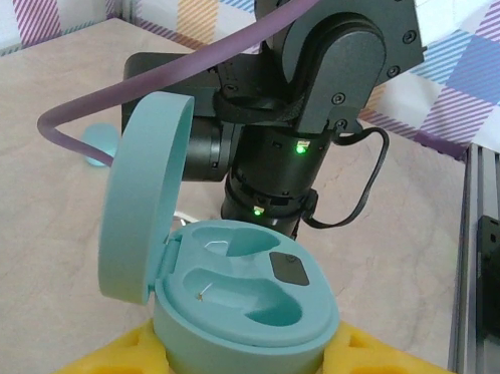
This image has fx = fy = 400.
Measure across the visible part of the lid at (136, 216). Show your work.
Actual span ≈ 4.6 cm
Edges: (119, 299), (163, 92)
Apparent span = √((163 - 119)² + (299 - 92)²) = 212 px
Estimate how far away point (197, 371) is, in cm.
7.4
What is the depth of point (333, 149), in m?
0.592
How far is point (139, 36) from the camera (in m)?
0.746
